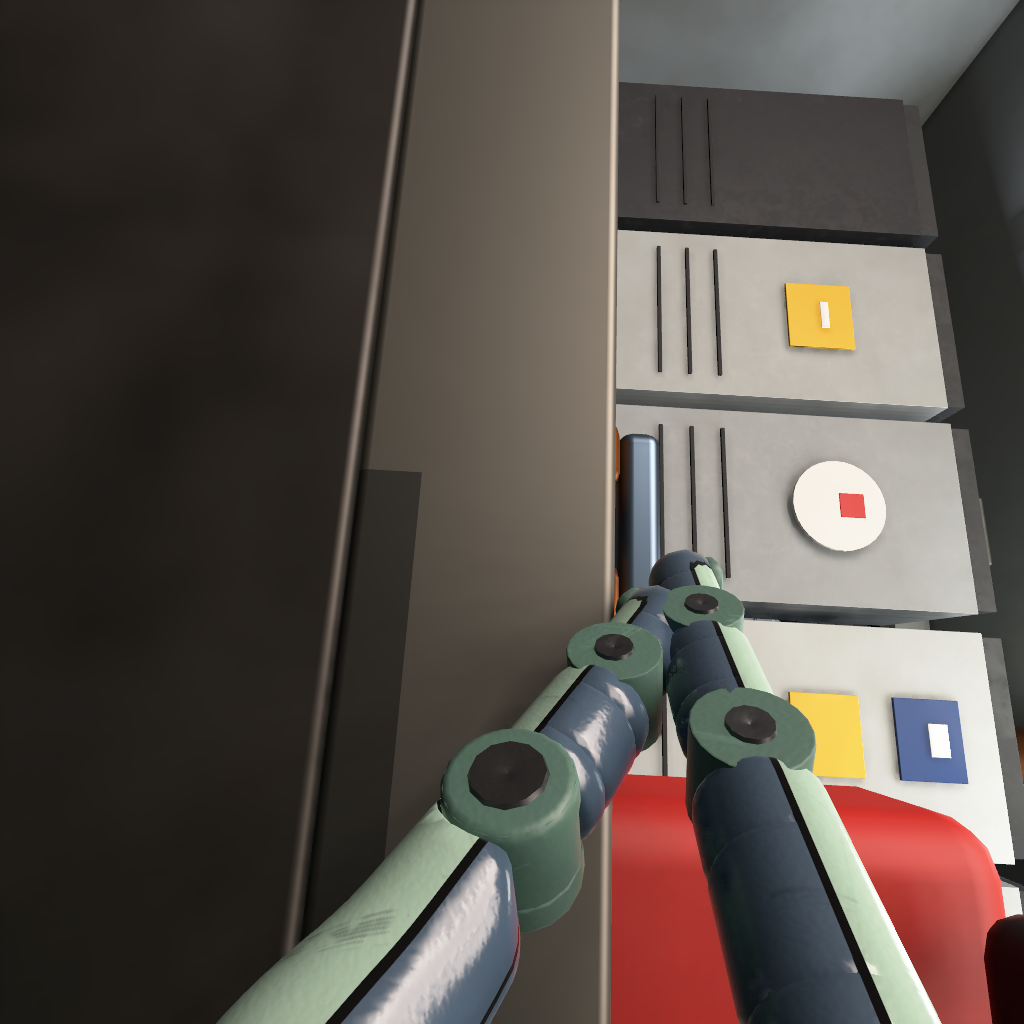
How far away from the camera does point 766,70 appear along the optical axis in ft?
9.43

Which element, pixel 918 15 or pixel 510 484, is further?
pixel 918 15

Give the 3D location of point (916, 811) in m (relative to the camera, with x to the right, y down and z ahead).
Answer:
(0.089, 0.066, 0.132)

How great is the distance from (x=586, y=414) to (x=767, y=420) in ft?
6.05

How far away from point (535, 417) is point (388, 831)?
6.2cm

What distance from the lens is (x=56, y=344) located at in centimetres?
9.6

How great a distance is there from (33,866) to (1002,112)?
3.77m

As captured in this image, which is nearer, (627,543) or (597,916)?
(597,916)

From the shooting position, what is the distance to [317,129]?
108mm

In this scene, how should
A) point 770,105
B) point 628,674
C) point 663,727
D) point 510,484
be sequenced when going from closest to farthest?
1. point 628,674
2. point 510,484
3. point 663,727
4. point 770,105

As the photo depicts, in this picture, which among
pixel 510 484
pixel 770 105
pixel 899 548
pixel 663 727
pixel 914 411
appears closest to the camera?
pixel 510 484

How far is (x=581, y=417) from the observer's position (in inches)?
3.72

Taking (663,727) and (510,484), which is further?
(663,727)

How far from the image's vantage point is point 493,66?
0.11 meters

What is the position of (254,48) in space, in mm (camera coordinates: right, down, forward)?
(-48, -87, 112)

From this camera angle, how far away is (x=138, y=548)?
0.287ft

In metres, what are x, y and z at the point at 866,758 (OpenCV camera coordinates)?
(0.904, 0.628, 1.528)

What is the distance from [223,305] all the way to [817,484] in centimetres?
183.2

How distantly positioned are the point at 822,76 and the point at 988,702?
2.92m

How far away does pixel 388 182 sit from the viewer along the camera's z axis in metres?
0.11

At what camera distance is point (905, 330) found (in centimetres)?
185.3

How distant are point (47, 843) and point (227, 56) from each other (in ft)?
0.43

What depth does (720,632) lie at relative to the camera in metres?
0.07
